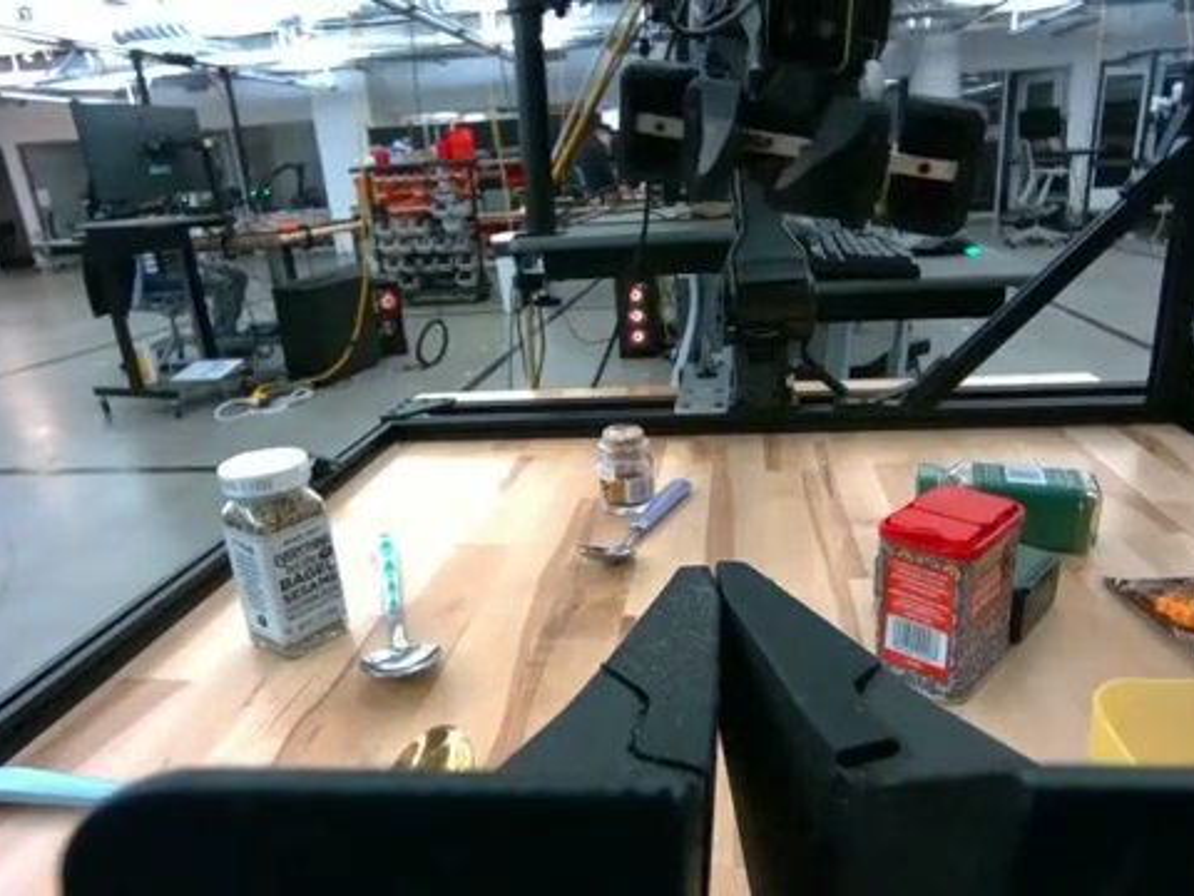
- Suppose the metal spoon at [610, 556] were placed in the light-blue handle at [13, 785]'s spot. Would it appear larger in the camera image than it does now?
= yes
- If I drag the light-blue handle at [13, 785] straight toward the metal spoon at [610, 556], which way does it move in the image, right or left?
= right
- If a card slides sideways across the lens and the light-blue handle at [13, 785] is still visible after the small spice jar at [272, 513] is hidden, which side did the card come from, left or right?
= right
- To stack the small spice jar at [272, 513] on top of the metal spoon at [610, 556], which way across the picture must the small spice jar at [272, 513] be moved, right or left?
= right
